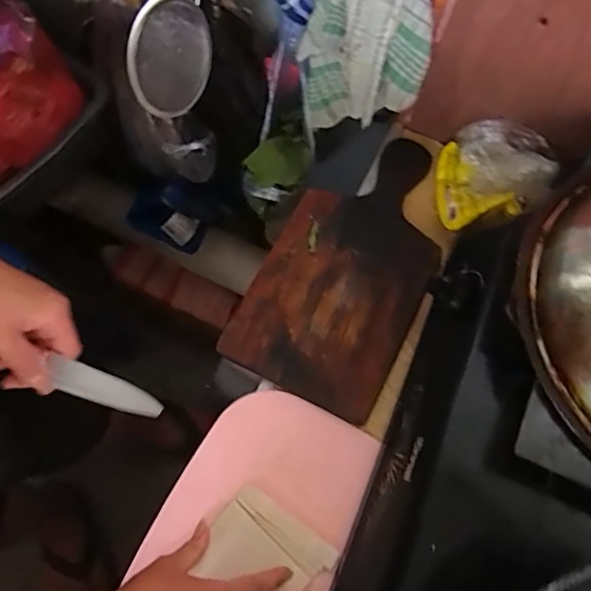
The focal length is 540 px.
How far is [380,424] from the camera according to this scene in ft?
1.838

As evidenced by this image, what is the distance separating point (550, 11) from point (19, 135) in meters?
0.727

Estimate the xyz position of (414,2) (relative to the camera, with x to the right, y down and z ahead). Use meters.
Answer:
(0.119, -0.294, 0.540)

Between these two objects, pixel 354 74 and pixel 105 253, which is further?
pixel 105 253

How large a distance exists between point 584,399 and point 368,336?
22.5 centimetres

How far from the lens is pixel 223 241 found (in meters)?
1.177

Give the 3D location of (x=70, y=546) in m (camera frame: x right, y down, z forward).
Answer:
(-0.458, 0.511, 1.095)

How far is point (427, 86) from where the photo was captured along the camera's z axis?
2.182ft

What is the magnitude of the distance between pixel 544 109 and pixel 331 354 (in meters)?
0.357

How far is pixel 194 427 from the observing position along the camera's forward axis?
1.216 metres

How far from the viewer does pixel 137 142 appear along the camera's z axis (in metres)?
0.987

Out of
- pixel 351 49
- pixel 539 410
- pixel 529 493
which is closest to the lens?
pixel 539 410

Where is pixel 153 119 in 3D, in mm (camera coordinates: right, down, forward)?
(-228, -282, 862)

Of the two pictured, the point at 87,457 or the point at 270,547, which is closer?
the point at 270,547

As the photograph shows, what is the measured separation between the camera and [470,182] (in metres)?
0.638

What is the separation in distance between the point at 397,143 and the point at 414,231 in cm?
12.9

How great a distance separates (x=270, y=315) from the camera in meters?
0.583

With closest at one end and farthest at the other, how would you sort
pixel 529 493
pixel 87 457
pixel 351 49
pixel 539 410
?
pixel 539 410
pixel 529 493
pixel 351 49
pixel 87 457

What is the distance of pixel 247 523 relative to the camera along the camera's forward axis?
51.9 cm

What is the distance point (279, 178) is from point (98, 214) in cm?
66.9

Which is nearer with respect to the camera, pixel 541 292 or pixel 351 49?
pixel 541 292

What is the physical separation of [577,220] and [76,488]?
1.098 m

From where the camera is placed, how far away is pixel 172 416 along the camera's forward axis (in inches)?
48.15
